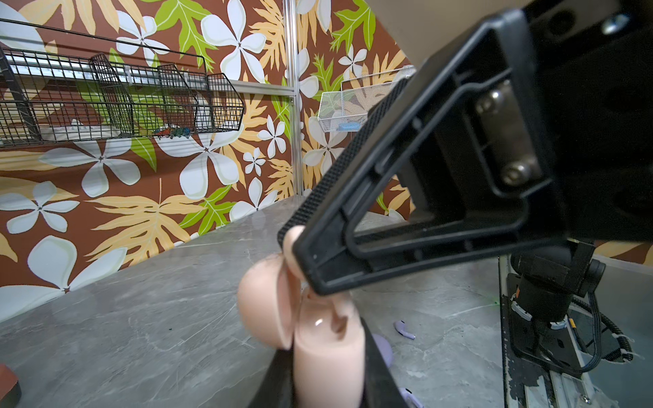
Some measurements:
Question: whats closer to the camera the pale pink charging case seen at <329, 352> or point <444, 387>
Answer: The pale pink charging case seen at <329, 352> is closer.

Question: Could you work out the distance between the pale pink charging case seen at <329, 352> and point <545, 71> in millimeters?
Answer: Straight line: 91 millimetres.

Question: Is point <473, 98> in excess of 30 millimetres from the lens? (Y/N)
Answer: Y

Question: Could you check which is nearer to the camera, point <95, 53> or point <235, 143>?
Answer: Point <95, 53> is nearer.

